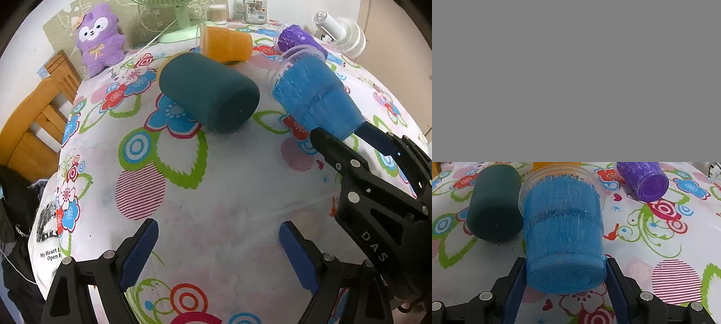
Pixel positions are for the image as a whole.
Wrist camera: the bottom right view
[request] Across, is the blue cup at (563,233) bigger than 1.1 inches? (Y/N)
[reply] Y
[request] Is the floral tablecloth at (682,250) or is the blue cup at (563,233) the farther one from the camera? Reply in plain English.
[reply] I think the floral tablecloth.
[request] What is the maximum extent of the blue cup at (563,233)? Give it in inches. Reply in plain English.
[reply] It comes to about 3.9 inches.
